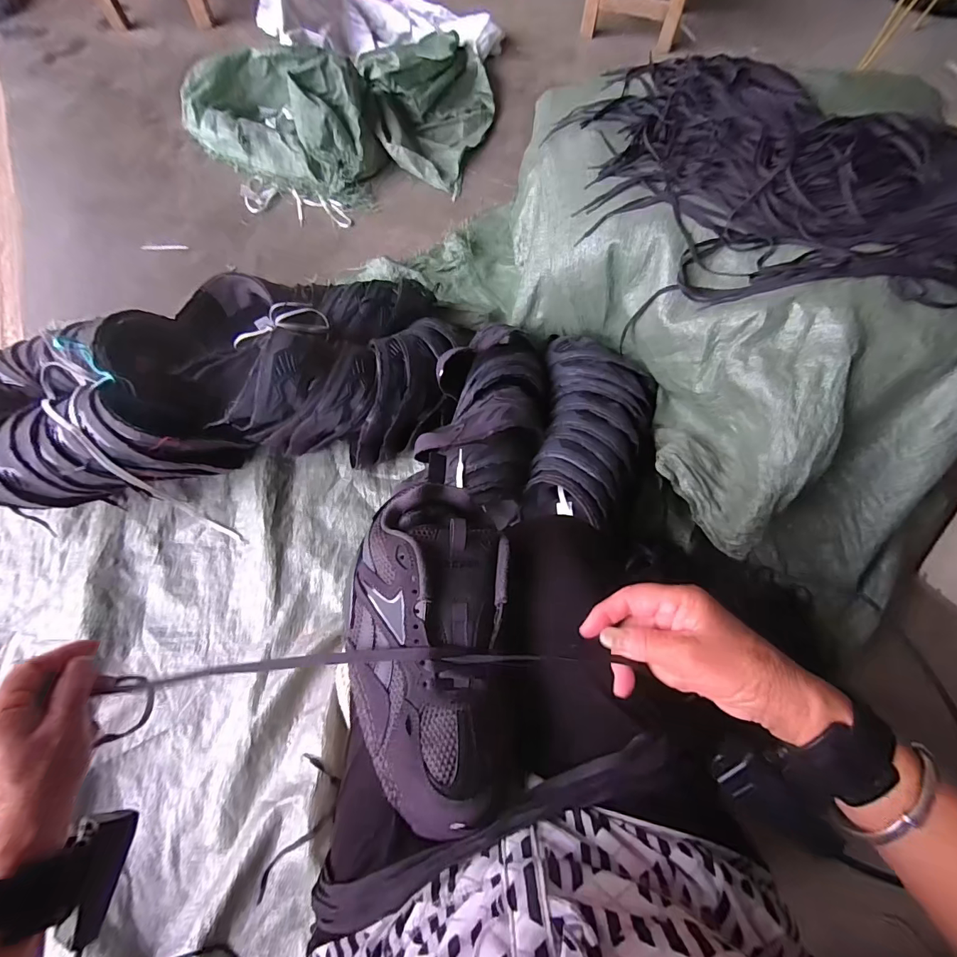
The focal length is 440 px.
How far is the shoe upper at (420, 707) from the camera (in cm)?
32.2
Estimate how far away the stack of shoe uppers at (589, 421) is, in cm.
72.3
